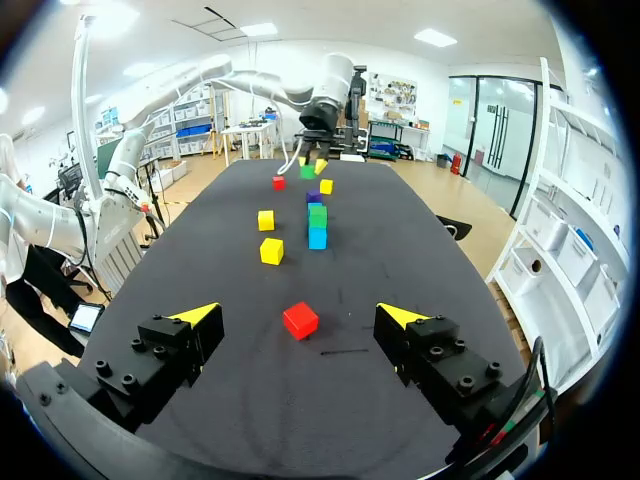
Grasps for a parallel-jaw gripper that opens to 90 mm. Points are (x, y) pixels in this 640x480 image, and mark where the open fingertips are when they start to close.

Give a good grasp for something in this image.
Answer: [[283, 340], [316, 310]]

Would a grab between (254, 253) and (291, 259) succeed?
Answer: Yes

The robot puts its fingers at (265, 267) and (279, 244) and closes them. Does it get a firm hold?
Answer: Yes

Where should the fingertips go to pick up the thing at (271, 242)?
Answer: [[258, 252], [287, 257]]

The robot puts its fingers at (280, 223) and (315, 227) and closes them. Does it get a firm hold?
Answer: No

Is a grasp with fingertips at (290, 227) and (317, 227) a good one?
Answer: No

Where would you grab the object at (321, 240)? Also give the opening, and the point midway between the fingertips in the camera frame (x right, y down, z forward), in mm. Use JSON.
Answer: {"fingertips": [[304, 227], [331, 227]], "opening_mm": 49, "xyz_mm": [21, -9, 386]}

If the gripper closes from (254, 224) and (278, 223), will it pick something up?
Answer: Yes

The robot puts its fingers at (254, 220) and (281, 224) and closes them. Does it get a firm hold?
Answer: Yes

